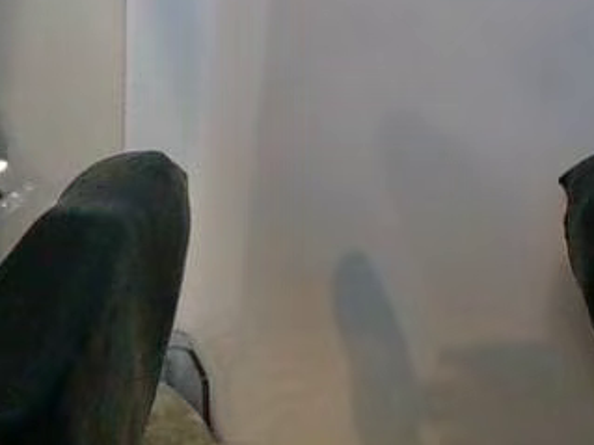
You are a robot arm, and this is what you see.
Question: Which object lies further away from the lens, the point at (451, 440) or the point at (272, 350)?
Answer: point at (272, 350)

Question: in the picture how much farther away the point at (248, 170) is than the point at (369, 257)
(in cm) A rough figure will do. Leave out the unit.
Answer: 4

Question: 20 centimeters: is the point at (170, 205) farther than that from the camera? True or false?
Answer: False.

